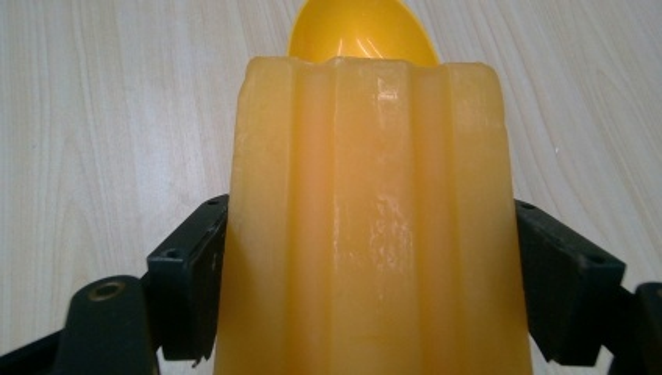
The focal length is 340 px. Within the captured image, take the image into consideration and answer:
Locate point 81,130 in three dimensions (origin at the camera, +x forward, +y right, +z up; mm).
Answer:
(214, -158, 36)

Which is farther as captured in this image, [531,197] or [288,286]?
[531,197]

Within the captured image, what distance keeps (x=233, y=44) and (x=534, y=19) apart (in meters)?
0.22

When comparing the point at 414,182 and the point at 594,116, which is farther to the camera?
the point at 594,116

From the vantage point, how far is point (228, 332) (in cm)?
7.3

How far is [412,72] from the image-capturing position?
8.5cm

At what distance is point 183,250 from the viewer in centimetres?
6.5

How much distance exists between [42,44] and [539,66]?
0.34m

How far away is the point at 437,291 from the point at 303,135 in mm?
47

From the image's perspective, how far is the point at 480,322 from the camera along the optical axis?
0.07m

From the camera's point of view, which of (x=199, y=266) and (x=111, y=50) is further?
(x=111, y=50)

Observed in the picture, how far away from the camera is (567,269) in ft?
0.21

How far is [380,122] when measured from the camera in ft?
0.26

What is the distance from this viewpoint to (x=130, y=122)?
0.22 meters

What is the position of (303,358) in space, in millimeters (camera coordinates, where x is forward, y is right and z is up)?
(72, -6, -36)

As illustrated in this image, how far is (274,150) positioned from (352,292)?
36 mm

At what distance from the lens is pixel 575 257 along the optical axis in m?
0.06

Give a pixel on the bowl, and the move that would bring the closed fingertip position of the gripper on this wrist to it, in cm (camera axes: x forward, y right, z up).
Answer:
(359, 30), offset (7.1, 0.7, 9.1)
